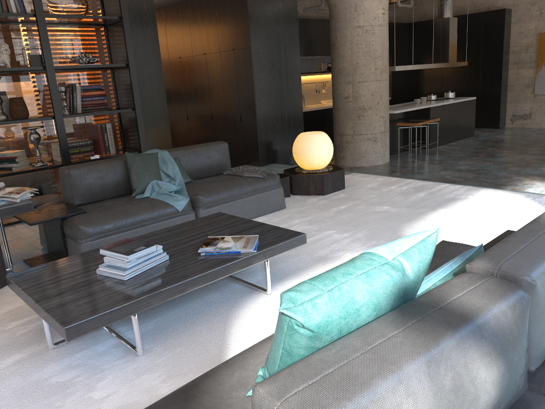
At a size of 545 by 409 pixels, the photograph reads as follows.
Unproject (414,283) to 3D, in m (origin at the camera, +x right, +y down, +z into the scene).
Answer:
(0.37, 0.21, 1.24)

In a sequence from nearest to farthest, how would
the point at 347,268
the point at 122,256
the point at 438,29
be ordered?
the point at 347,268 → the point at 122,256 → the point at 438,29

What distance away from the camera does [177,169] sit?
432cm

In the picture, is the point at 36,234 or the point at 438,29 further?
the point at 438,29

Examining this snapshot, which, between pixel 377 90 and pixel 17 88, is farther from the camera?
pixel 377 90

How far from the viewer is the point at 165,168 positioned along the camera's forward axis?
4.25m

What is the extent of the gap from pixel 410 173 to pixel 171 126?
172 inches

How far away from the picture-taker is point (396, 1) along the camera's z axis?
11575 millimetres

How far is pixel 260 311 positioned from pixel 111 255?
0.87 m

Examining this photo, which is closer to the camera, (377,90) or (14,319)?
(14,319)

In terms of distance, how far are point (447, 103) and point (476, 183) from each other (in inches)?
161

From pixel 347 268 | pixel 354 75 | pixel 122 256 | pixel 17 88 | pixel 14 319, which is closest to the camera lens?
pixel 347 268

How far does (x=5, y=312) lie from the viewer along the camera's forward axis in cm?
289

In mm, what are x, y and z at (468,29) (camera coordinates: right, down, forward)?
(5241, -4685, 12647)

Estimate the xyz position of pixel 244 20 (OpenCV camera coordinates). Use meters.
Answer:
(-0.40, -2.60, 6.67)

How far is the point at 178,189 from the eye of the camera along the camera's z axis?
4131 mm

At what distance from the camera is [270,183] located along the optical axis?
4554 millimetres

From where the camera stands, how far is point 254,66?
679cm

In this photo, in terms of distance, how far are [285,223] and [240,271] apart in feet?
3.64

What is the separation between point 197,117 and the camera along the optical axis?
8032 millimetres

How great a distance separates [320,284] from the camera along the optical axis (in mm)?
1153

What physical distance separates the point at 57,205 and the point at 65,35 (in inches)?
104

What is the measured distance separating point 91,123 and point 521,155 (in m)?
7.58
